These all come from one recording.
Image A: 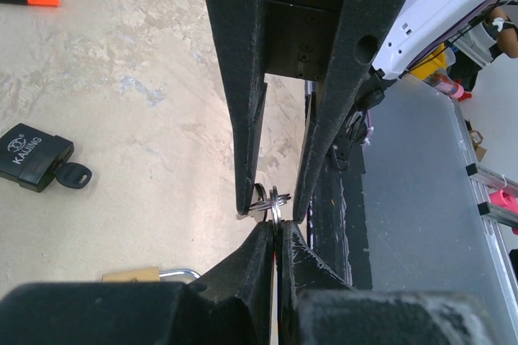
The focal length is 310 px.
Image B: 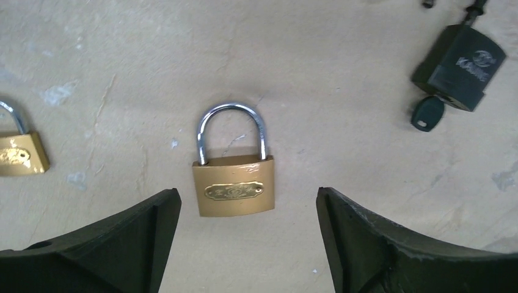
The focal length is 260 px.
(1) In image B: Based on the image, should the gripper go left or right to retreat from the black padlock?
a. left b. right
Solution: a.
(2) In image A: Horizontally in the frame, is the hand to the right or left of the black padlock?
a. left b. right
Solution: b.
